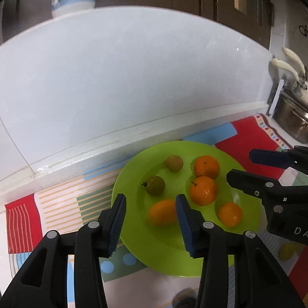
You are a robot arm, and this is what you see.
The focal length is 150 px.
Need to know the nearer one: the brownish fruit located at (174, 163) or the dark green fruit located at (154, 185).
a: the dark green fruit
b: the brownish fruit
Answer:
a: the dark green fruit
What's the distance between the brownish fruit located at (174, 163) and the orange located at (161, 212)?
a: 5.9 cm
b: 8.6 cm
c: 2.8 cm
d: 4.0 cm
Answer:
b: 8.6 cm
How wide is the dark green fruit located at (154, 185) from the gripper's point of view?
a: 0.7 cm
b: 2.8 cm
c: 5.8 cm
d: 1.4 cm
Answer:
b: 2.8 cm
